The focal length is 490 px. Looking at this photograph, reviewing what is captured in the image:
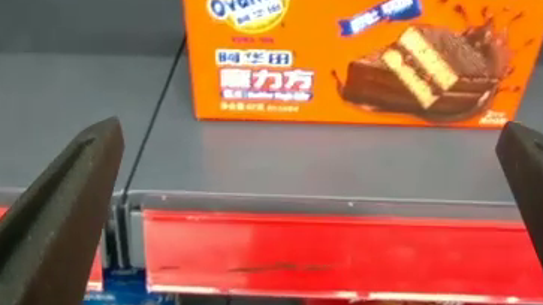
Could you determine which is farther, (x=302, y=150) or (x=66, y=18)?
(x=66, y=18)

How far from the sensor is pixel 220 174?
9.11 inches

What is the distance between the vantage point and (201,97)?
24.9 cm

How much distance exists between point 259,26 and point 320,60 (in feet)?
0.113

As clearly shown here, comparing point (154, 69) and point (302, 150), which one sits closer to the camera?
point (302, 150)

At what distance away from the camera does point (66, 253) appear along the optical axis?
89 millimetres

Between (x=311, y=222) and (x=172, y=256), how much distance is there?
66mm

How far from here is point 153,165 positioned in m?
0.238

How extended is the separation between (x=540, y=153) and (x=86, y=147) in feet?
0.326

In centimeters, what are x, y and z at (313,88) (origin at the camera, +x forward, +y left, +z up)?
(24.5, -2.1, 3.2)

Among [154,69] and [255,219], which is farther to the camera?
[154,69]

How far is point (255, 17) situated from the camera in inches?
8.65

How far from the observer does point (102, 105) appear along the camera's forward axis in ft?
0.912

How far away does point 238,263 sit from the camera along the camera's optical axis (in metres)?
0.227

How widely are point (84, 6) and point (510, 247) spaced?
1.112 ft

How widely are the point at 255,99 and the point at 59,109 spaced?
0.376 ft

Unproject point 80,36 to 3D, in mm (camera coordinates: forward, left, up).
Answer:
(344, 134, 81)

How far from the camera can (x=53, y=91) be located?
11.40 inches

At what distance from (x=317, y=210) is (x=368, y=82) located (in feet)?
0.232

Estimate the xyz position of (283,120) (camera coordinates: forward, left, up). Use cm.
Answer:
(25.7, -0.7, 1.7)

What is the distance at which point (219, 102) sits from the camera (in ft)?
0.823
